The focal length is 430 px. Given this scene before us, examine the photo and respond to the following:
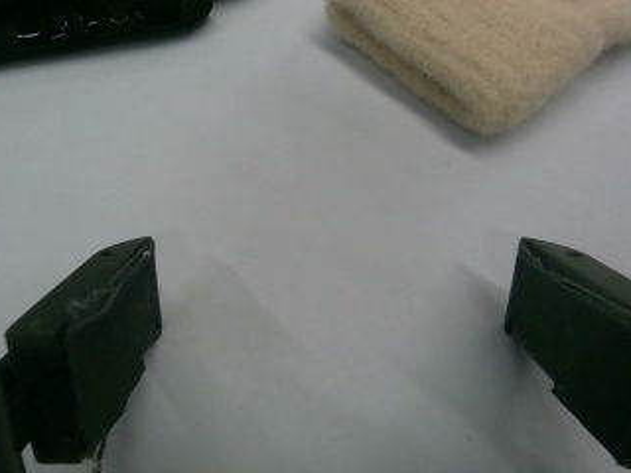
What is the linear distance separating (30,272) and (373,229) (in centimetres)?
8.9

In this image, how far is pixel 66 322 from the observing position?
5.9cm

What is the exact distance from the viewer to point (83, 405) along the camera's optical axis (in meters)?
0.061

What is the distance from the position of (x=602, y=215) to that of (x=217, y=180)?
0.107m

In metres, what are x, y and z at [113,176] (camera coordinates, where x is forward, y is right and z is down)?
(0.121, -0.058, -0.017)

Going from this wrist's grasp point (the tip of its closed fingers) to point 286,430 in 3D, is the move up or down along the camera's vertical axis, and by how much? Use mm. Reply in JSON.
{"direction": "down", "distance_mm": 35}

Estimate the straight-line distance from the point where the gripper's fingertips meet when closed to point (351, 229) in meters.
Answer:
0.010

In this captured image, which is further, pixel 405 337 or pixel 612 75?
pixel 612 75

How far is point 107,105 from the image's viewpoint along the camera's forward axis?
134 millimetres

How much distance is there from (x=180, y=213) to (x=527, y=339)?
3.46 inches

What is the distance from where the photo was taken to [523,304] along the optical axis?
0.277 feet

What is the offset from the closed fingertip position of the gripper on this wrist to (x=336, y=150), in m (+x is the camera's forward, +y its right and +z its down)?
(0.015, 0.002, -0.032)

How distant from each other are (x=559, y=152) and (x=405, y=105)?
0.048 meters

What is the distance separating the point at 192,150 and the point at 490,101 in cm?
8.5

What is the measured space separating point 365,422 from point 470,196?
0.220 ft

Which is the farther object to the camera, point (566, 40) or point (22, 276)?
point (566, 40)

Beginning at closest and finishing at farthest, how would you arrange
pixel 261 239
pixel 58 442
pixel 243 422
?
pixel 58 442 < pixel 243 422 < pixel 261 239

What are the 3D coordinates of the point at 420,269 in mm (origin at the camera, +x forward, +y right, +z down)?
(110, 27, 8)

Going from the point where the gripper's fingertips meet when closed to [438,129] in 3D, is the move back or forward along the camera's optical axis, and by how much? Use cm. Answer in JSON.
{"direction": "forward", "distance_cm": 2.0}

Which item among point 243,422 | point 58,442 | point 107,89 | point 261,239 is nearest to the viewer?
point 58,442

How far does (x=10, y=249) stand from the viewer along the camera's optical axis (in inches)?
4.29

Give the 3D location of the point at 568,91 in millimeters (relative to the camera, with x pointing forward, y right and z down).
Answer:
(143, 83, -47)

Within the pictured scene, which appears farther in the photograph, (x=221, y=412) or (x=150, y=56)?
(x=150, y=56)

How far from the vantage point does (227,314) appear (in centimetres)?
10.3

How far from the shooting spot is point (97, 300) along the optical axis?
0.066 m

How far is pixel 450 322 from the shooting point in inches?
4.09

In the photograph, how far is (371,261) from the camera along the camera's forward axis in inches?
4.36
